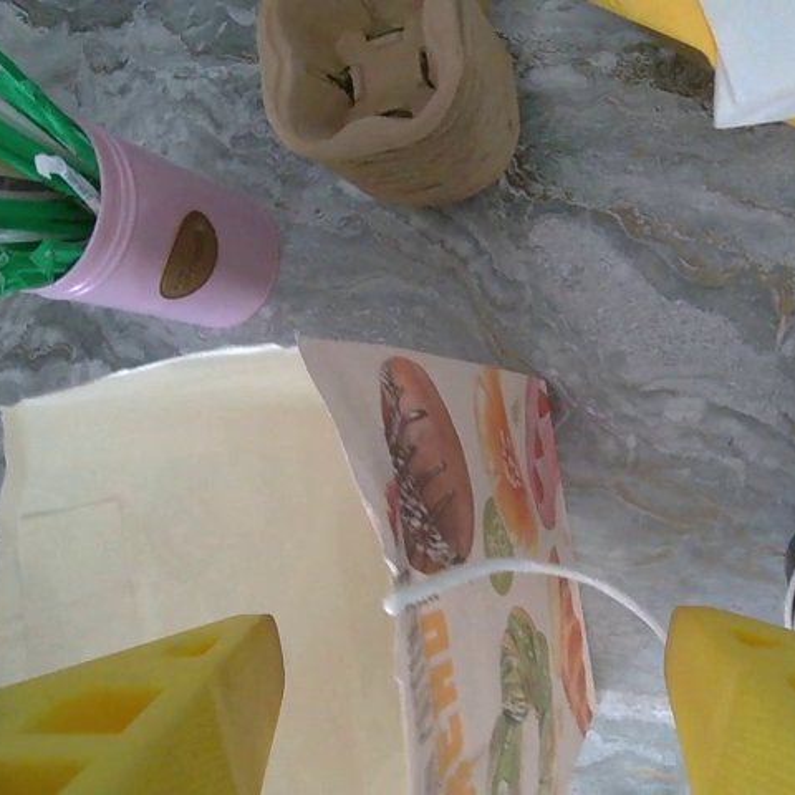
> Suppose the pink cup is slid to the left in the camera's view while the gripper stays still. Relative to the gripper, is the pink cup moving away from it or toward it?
Away from it.
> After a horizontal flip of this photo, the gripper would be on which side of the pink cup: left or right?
Left.
